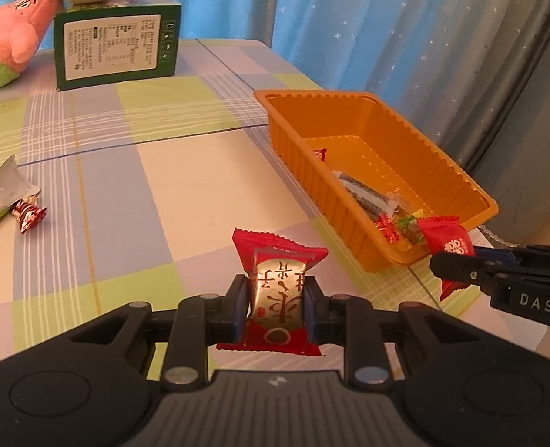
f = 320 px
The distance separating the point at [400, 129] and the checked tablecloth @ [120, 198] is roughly 37.6 centimetres.
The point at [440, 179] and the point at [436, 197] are 2.6 centimetres apart.
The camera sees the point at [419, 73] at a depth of 96.5 centimetres.
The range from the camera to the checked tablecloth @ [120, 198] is 29.7 centimetres.
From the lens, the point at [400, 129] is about 42.9 centimetres away.
